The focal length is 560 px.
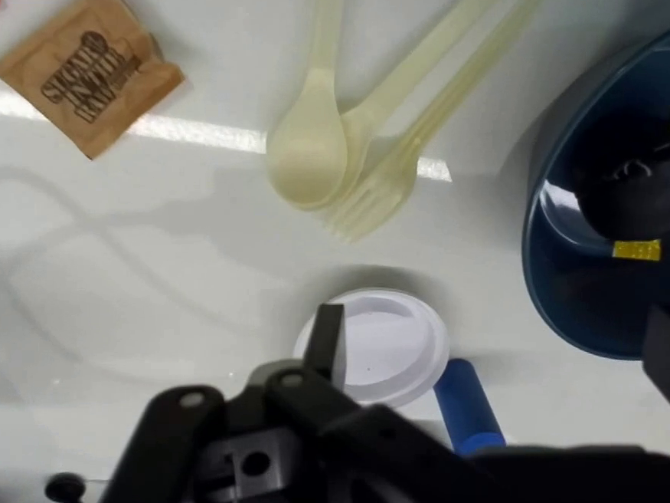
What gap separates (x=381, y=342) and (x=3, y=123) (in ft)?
0.715

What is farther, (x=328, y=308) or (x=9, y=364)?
(x=9, y=364)

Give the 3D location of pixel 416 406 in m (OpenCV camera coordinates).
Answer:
(0.056, 0.106, 0.382)

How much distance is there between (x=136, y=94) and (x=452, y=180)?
15.3cm

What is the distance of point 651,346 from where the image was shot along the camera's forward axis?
0.488 ft

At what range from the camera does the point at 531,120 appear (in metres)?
0.276

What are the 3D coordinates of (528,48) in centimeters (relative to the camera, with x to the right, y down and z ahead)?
(9.1, -9.6, 25.7)

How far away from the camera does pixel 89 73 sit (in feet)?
0.793

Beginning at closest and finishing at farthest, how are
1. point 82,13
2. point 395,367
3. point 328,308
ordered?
point 328,308, point 82,13, point 395,367

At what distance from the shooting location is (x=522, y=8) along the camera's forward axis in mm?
247

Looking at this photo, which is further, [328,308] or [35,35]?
[35,35]

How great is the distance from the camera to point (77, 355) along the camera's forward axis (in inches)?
12.85

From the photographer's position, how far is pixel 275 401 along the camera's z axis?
0.111 meters

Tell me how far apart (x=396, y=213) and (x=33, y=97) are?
16.9cm

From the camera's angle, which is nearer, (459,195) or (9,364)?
(459,195)

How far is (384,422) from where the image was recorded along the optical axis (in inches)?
3.68

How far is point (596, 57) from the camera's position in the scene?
10.30 inches

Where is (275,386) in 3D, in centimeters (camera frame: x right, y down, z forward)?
(-1.2, 2.7, 11.5)

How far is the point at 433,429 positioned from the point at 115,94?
0.294m

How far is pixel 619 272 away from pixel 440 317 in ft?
0.343

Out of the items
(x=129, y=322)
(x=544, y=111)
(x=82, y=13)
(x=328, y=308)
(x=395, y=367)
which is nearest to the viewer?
(x=328, y=308)

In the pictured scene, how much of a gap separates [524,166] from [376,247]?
9.0 centimetres

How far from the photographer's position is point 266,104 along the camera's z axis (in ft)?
0.856
